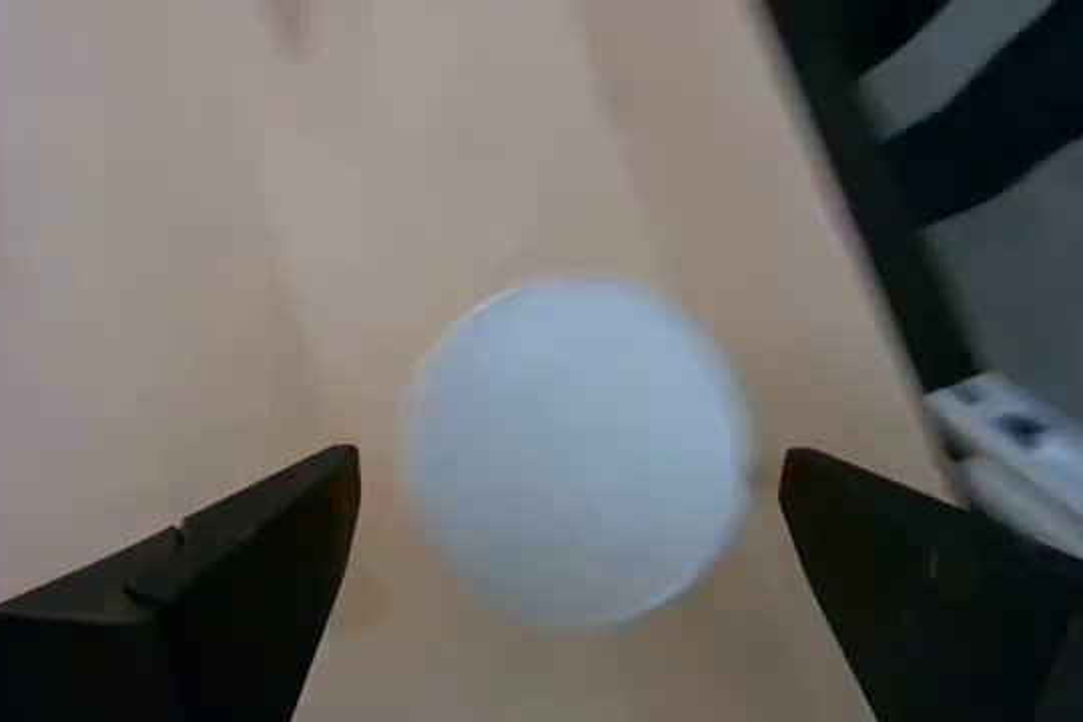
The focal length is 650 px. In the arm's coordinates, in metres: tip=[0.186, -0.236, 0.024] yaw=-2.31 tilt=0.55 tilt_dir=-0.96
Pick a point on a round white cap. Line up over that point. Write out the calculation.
Round white cap: at (578, 452)
Spot straight below the gripper: (585, 479)
Error right in the picture ≈ -0.006 m
Error up in the picture ≈ 0.003 m
Picture right, in the arm's axes = (cos(yaw), sin(yaw)) = (cos(-2.31), sin(-2.31)) = (-0.674, -0.739)
Picture up, in the arm's axes = (-sin(yaw), cos(yaw)) = (0.739, -0.674)
Move = error right * picture right + error up * picture up = -0.006 * (-0.674, -0.739) + 0.003 * (0.739, -0.674) = (0.006, 0.002) m
Target = tip + move = (0.186, -0.236) + (0.006, 0.002) = (0.192, -0.234) m
Length of the move = sqrt(0.006^2 + 0.002^2) = 0.006 m
Lined up before the move (within 0.02 m)? 0.006 < 0.02, so yes
